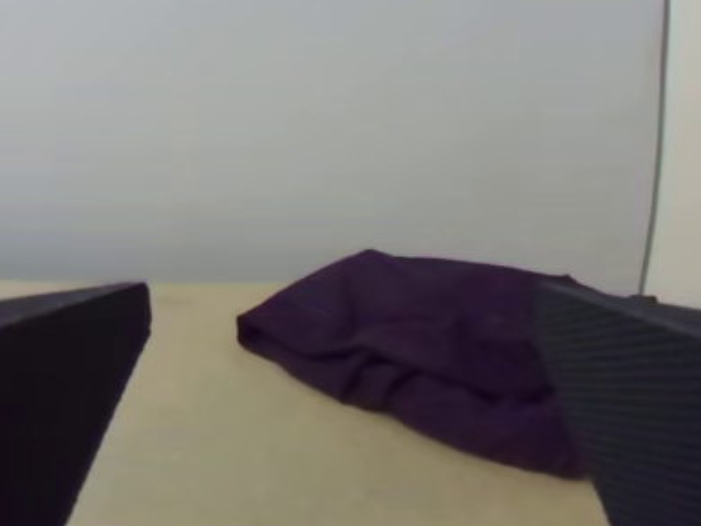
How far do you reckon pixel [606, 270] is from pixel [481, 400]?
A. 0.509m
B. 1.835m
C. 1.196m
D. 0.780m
A

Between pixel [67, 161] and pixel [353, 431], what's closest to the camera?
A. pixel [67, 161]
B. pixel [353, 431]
B

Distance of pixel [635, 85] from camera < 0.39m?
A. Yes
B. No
B

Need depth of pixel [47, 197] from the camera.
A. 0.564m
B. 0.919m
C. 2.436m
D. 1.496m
A

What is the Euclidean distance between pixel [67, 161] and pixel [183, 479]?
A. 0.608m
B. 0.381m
B

